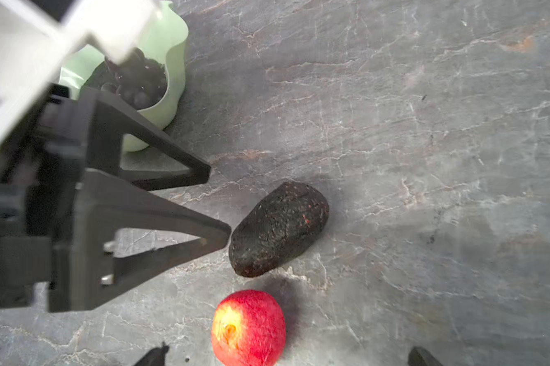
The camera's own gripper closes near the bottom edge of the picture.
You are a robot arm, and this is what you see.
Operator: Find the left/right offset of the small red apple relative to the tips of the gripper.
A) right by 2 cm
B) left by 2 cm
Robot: B)
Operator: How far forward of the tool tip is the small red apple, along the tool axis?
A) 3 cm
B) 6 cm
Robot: B)
